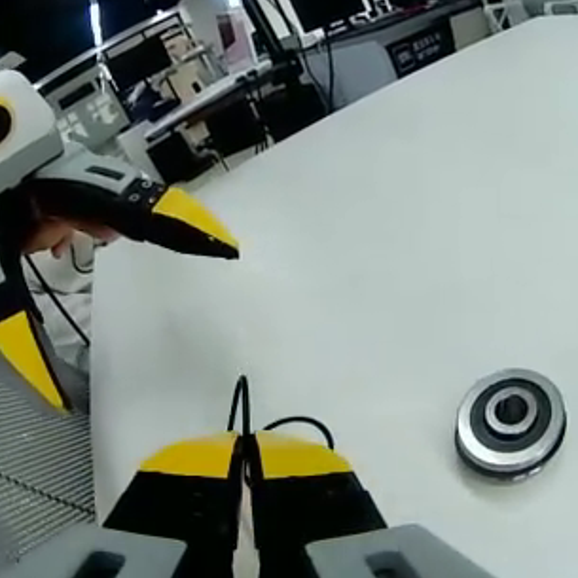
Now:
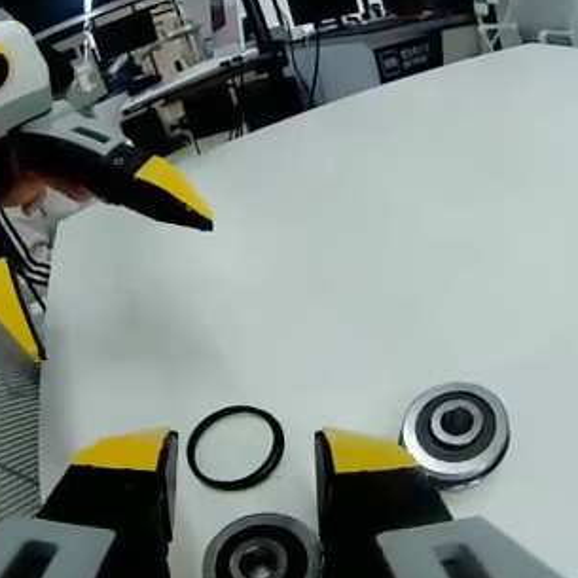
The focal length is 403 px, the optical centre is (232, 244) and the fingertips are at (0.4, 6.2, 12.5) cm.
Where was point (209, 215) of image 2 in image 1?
[233, 242]
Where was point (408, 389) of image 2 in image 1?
[458, 382]
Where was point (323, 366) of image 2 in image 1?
[369, 368]
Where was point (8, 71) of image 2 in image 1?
[11, 121]
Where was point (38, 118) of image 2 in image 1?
[51, 162]
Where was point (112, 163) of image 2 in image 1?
[128, 201]
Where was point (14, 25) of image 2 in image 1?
[11, 74]
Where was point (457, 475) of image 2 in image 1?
[515, 466]
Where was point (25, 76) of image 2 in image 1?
[29, 124]
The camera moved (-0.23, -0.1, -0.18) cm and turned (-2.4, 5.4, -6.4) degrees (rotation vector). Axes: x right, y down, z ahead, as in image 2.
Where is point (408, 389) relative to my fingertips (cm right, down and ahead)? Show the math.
In image 1: (458, 382)
Lens distortion: too large to triangulate
Depth ≈ 16.1 cm
Right of the camera ≈ 7.9 cm
Down from the camera ≈ 6.5 cm
From the fingertips = (right, down, depth) - fingertips = (7.9, 6.5, 16.1) - (0.4, 6.2, 12.5) = (7.5, 0.3, 3.6) cm
Between the fingers? no
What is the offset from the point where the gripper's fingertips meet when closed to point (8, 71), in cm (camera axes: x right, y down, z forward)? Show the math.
In image 1: (11, 121)
Lens distortion: too large to triangulate
Depth ≈ 17.7 cm
Right of the camera ≈ -12.0 cm
Down from the camera ≈ -9.3 cm
From the fingertips = (right, down, depth) - fingertips = (-12.0, -9.3, 17.7) - (0.4, 6.2, 12.5) = (-12.4, -15.5, 5.2) cm
Between the fingers? no
